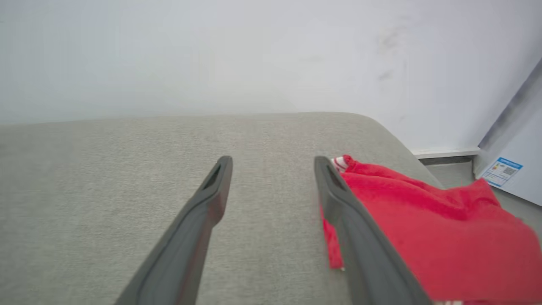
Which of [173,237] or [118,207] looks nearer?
[173,237]

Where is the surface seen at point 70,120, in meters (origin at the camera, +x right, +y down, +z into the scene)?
(-0.561, -0.084, 0.561)

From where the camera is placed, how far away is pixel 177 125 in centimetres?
38.8

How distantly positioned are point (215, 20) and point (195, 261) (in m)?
0.517

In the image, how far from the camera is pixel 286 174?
0.282m

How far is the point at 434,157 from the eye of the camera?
2.488 feet

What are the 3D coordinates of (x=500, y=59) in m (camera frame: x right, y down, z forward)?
(0.677, -0.266, 0.570)

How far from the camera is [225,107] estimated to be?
0.582 metres

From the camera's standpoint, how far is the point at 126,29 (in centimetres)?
45.0

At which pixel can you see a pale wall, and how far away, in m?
(211, 55), 0.499 m

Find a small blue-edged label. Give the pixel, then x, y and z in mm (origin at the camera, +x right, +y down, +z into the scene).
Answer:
(501,170), at (823, 72, 696)

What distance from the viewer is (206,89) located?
547 millimetres

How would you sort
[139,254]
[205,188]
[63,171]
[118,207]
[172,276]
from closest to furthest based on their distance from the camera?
1. [172,276]
2. [205,188]
3. [139,254]
4. [118,207]
5. [63,171]

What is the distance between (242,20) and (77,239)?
18.95 inches

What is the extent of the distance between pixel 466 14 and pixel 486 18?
2.64 inches

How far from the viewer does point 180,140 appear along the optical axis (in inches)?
13.34

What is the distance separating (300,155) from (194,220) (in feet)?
0.838

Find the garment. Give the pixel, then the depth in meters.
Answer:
(423, 228), 0.207 meters

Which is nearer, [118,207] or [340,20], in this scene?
[118,207]

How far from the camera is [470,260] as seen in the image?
0.588 ft
